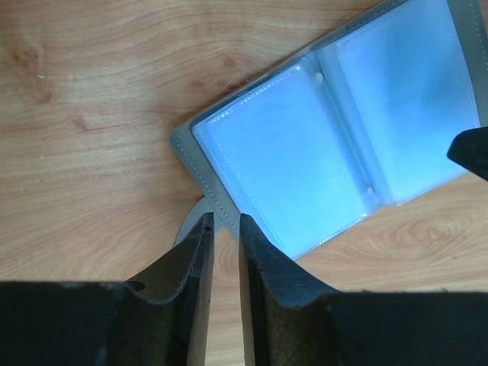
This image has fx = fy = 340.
Would you say the grey bifold wallet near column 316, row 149 is less than 4 cm from the gripper's fingertips? (yes/no)
No.
